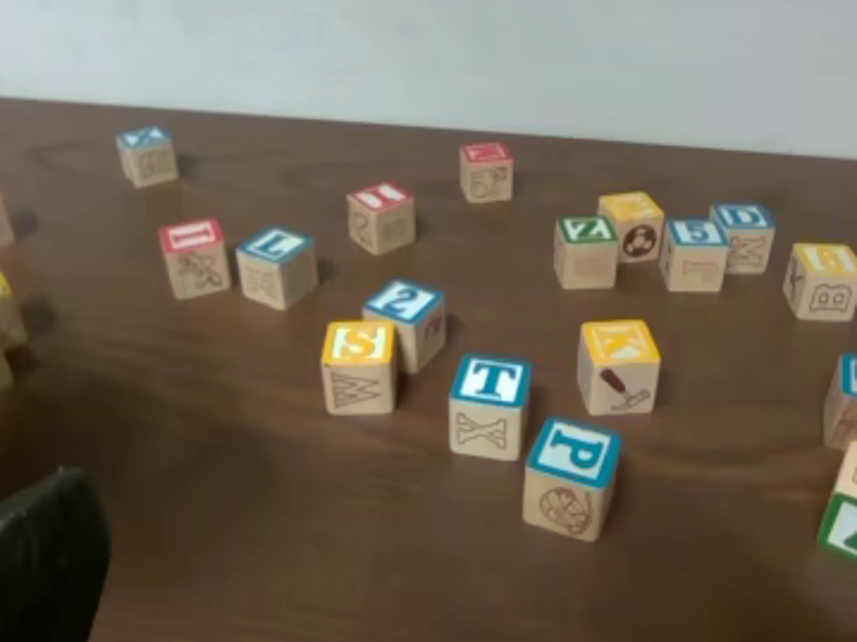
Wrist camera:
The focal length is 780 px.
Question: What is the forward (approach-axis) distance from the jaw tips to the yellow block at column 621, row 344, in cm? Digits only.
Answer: 22.9

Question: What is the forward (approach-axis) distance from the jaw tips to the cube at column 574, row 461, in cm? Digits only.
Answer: 15.5

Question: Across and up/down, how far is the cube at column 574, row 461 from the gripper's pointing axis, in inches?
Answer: right by 1.2, down by 4.5

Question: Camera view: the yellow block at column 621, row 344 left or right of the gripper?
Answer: right

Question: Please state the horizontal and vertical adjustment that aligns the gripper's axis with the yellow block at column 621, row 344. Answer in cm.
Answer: right by 5.8, down by 10.8

